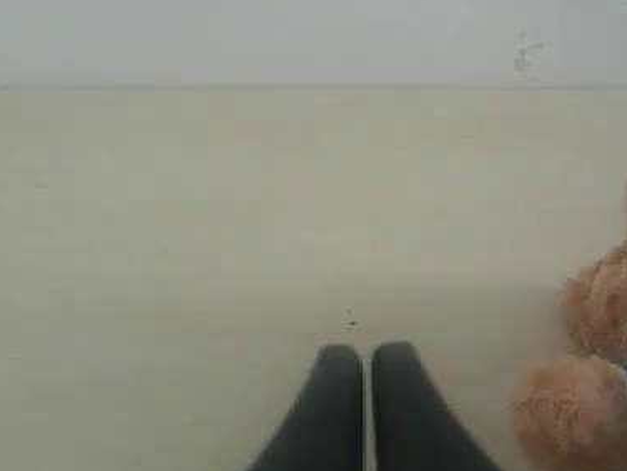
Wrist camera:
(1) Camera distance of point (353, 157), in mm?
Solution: 580 millimetres
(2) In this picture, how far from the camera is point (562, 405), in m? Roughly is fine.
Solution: 0.30 metres
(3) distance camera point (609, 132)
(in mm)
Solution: 604 millimetres
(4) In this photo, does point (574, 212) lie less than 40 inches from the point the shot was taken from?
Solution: yes
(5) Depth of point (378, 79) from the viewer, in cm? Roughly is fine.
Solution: 68 centimetres
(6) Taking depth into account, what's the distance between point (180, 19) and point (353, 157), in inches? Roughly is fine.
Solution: 8 inches
